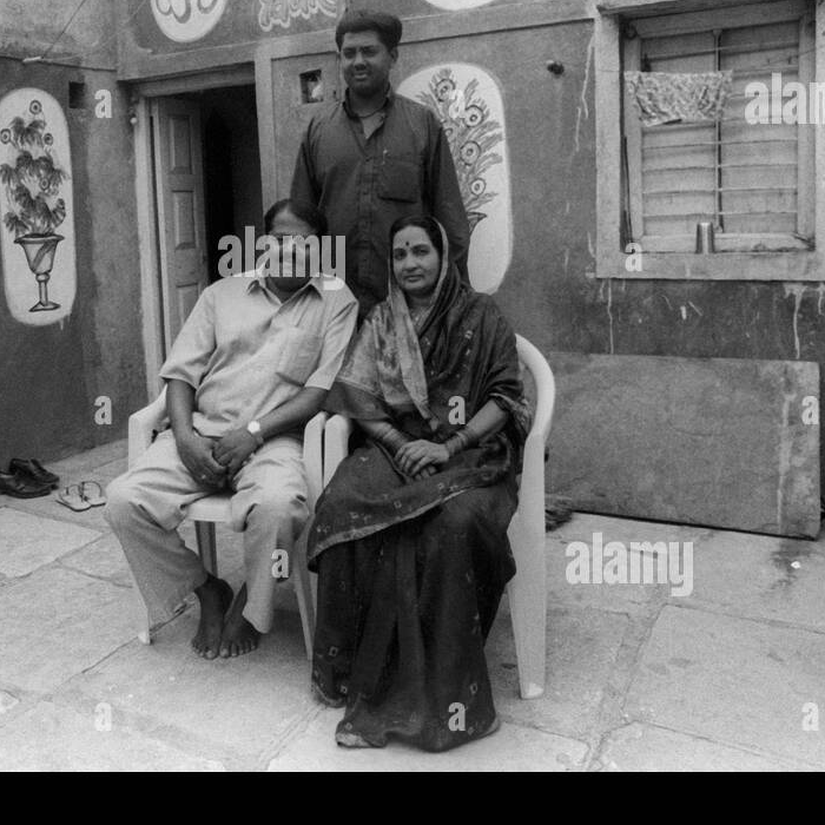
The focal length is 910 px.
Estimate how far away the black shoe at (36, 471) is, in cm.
498.4
